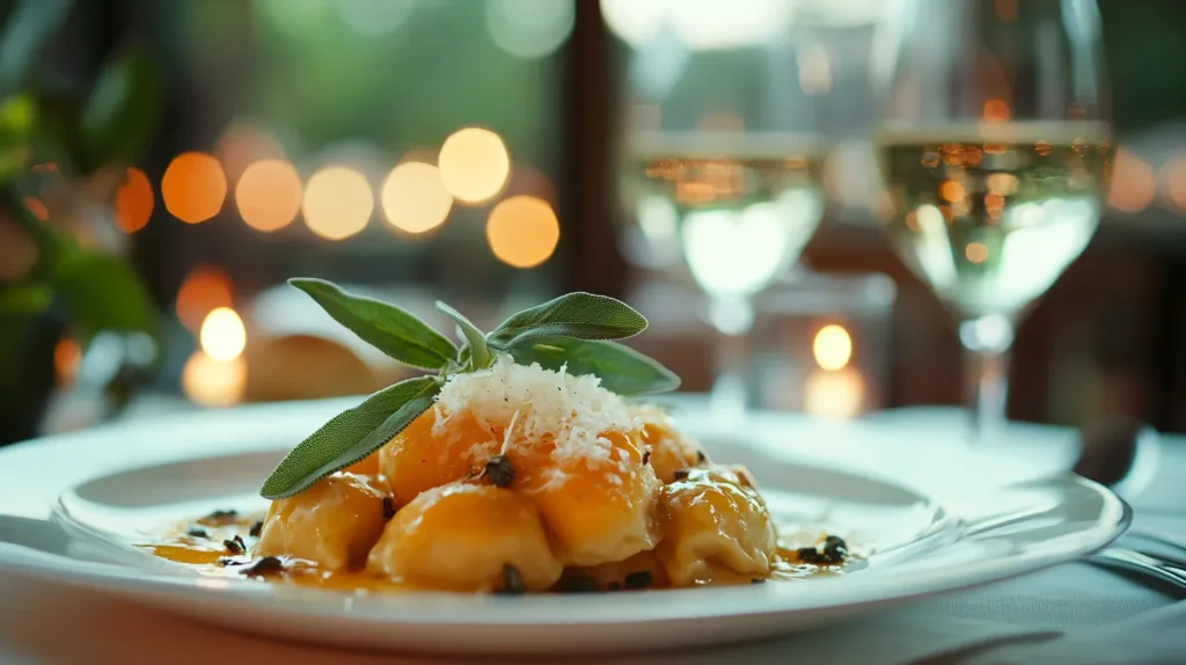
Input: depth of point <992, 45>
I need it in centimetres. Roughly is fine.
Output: About 60 cm from the camera.
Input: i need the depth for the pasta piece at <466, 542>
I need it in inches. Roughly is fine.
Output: I'd estimate 16 in.
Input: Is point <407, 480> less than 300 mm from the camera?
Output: no
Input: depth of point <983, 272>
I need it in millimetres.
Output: I'd estimate 606 mm.
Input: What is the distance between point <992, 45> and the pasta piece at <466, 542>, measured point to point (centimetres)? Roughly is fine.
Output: Around 27 cm.
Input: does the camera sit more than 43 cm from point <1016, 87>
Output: yes
